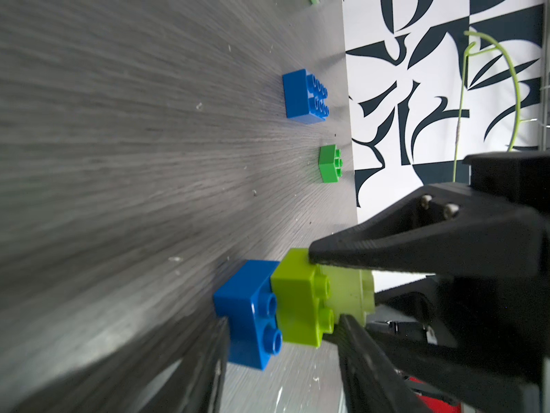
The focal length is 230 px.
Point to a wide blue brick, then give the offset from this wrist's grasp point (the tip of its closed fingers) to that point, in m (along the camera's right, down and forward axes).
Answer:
[304,97], offset (0.020, -0.123, 0.071)

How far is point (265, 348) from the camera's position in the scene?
92 millimetres

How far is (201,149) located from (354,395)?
98 mm

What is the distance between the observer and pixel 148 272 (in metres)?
0.066

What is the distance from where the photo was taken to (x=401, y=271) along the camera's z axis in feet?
0.279

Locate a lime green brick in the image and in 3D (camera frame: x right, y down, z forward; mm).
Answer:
[299,296], at (10, 34, 95)

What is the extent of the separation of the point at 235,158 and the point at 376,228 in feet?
0.244

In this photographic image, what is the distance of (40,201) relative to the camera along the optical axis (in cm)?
4.5

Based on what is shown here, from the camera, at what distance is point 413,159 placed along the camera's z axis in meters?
0.647

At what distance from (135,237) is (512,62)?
83.8 cm

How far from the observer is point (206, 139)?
0.290ft

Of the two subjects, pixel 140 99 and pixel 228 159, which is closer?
pixel 140 99

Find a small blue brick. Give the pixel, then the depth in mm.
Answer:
(247,311), 87 mm

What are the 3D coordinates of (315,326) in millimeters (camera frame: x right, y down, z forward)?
(17, 46, 96)

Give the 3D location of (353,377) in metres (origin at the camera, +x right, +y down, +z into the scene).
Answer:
(0.028, 0.056, 0.082)

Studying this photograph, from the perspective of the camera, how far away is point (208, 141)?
8.9cm

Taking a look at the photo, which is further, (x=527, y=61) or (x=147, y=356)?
(x=527, y=61)

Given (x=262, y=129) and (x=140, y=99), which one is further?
(x=262, y=129)

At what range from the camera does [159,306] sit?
6.9 centimetres

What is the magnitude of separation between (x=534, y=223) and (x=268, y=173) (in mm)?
109
